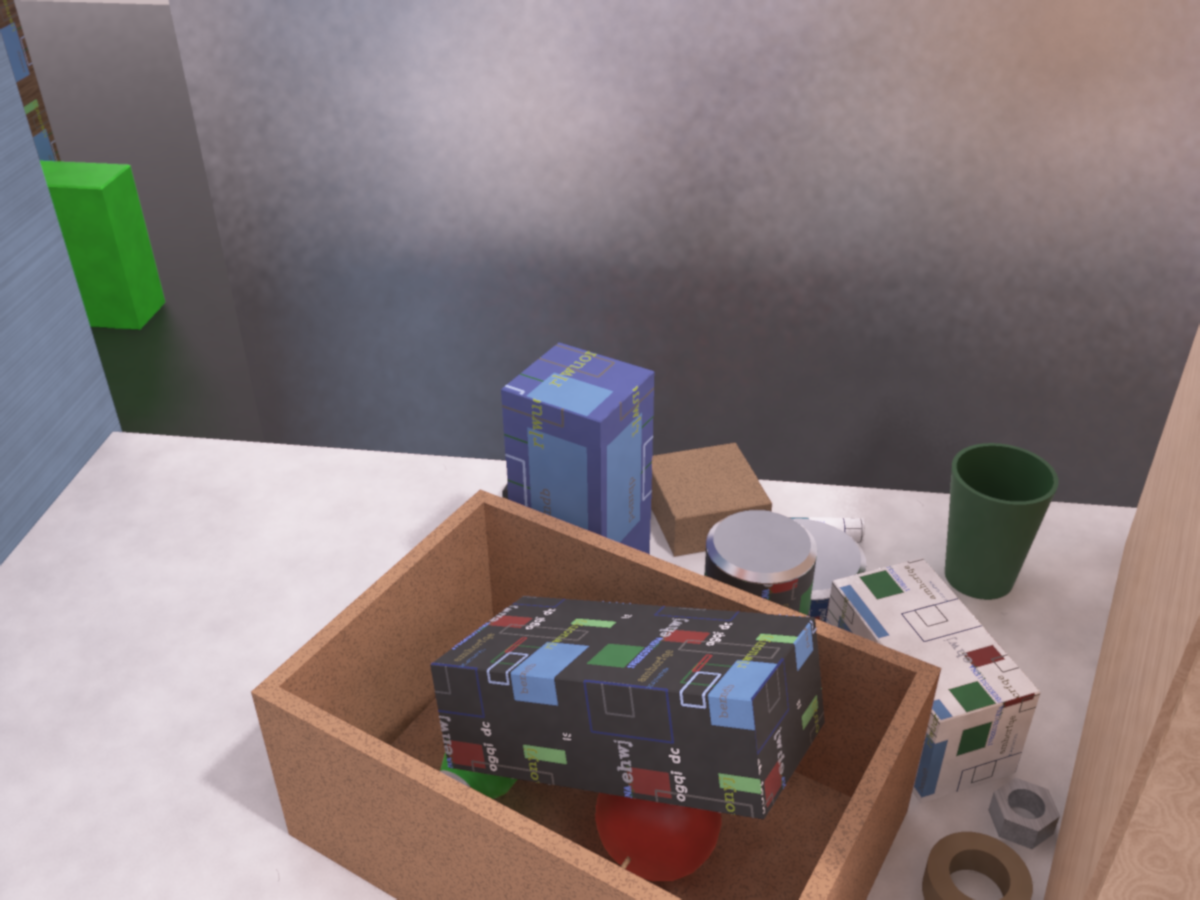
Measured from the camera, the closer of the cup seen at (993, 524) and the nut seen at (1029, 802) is the nut.
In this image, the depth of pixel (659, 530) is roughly 884 mm.
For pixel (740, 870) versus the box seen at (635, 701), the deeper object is pixel (740, 870).
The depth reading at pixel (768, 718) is 531 mm.
